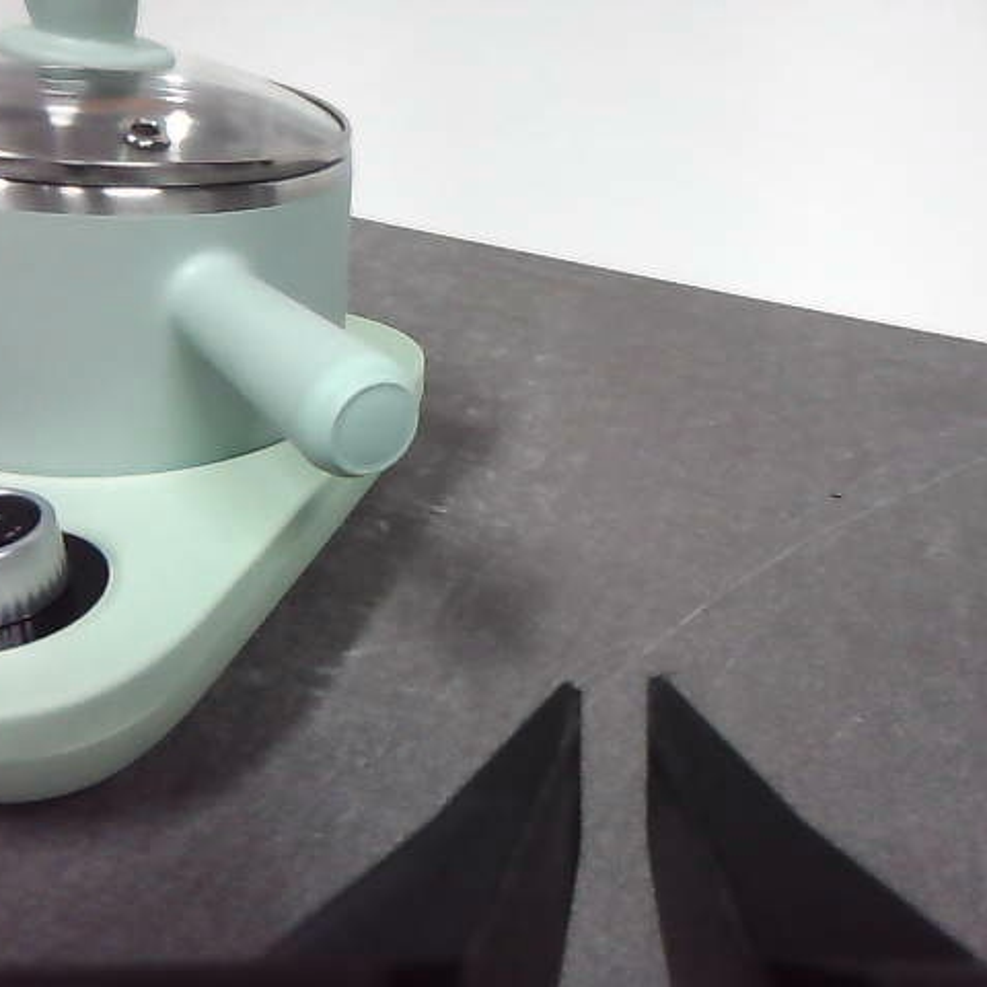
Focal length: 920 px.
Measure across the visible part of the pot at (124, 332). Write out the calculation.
Physical size ≈ 13.0 cm
Edge pixels: (177, 56), (177, 467)
Size in the image = 467 - 56 = 411 px
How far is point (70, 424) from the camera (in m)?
0.269
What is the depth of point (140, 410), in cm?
27.3
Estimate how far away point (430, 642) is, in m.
0.324
